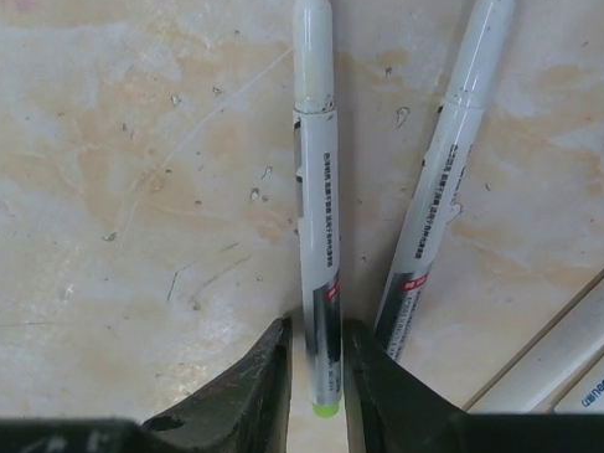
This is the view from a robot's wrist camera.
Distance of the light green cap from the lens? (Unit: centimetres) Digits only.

15.7

